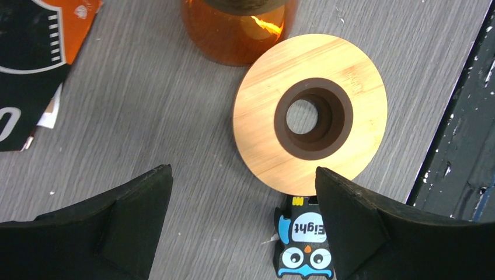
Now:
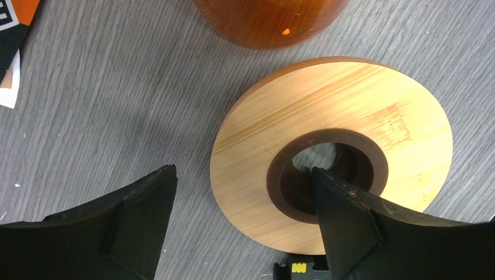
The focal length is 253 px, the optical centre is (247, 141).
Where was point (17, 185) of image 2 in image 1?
[51, 193]
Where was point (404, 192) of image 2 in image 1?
[351, 148]
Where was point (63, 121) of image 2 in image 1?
[93, 134]
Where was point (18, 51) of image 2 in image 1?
[61, 84]
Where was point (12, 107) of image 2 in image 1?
[52, 127]
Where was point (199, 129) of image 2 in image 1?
[200, 127]
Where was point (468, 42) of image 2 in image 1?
[373, 49]
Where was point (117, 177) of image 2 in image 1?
[137, 174]
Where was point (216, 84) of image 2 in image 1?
[209, 93]
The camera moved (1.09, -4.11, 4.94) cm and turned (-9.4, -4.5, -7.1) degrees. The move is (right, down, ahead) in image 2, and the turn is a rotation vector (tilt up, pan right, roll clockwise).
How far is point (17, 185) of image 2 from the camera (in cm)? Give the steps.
Match in image 1: (51, 193)
Lens distortion: small
With the camera's turn undone = (51, 193) rotated by (9.4, 4.5, 7.1) degrees = (81, 128)
Parallax in x = 81 - 17 = 64 px
Pixels from centre = 81 - 247 = -166 px
Depth = (focal length * move right - pixels from centre * move ahead) / parallax = (253 * 1.09 - (-166) * 4.94) / 64 = (275.77 - (-820.04)) / 64 = 1095.81 / 64 = 17.1 cm
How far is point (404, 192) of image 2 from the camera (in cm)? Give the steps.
Match in image 1: (351, 148)
Lens distortion: small
With the camera's turn undone = (351, 148) rotated by (9.4, 4.5, 7.1) degrees = (376, 121)
Parallax in y = 121 - 192 = -71 px
Pixels from centre = 121 - 141 = -20 px
Depth = (focal length * move down - pixels from centre * move ahead) / parallax = (253 * (-4.11) - (-20) * 4.94) / (-71) = (-1039.83 - (-98.8)) / (-71) = -941.03 / (-71) = 13.3 cm
